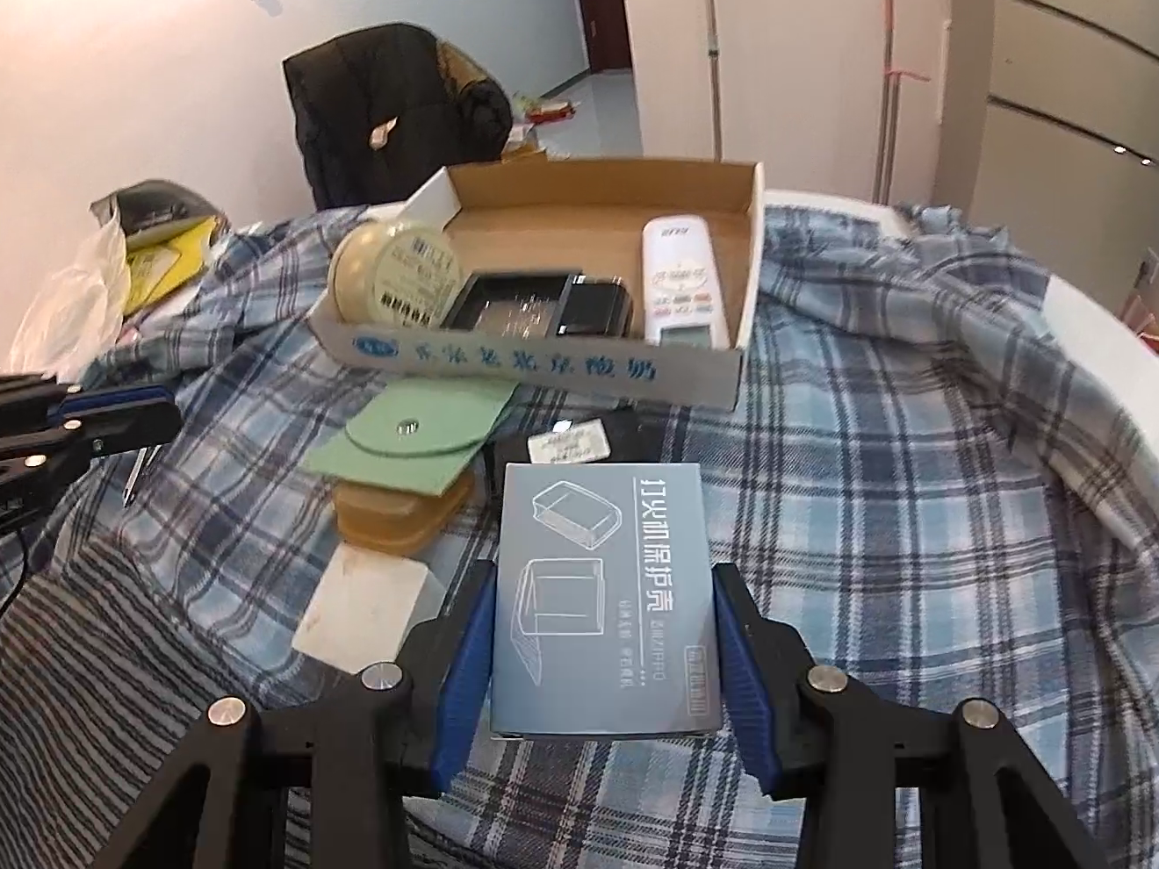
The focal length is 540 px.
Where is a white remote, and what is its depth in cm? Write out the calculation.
Position in the image: (683, 281)
Edges: (642, 285), (719, 281)
Size in the image = √((719 - 642)² + (285 - 281)²) = 77 px
Real size ≈ 4.2 cm
Depth = focal length × real size / size in the image = 540 × 4.2 / 77 = 29.5 cm
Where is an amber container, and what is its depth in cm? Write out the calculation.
Position in the image: (398, 521)
Edges: (404, 491), (411, 557)
Size in the image = √((411 - 404)² + (557 - 491)²) = 66 px
Real size ≈ 2.4 cm
Depth = focal length × real size / size in the image = 540 × 2.4 / 66 = 19.6 cm
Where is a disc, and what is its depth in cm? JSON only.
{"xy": [414, 428], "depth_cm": 22.4}
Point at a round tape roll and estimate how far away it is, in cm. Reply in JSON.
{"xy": [398, 270], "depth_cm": 26.1}
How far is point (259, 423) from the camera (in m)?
0.280
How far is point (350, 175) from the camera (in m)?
1.338
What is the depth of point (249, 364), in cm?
31.7
